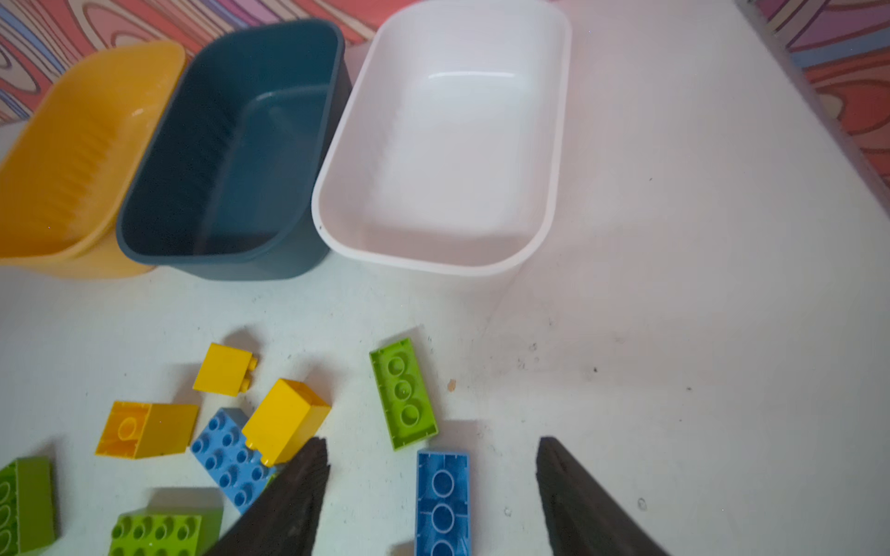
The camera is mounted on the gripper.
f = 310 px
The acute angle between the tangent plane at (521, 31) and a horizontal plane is 80°.
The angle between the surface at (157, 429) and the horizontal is 89°.
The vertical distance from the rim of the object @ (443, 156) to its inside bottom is 6 centimeters.
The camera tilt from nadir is 23°.
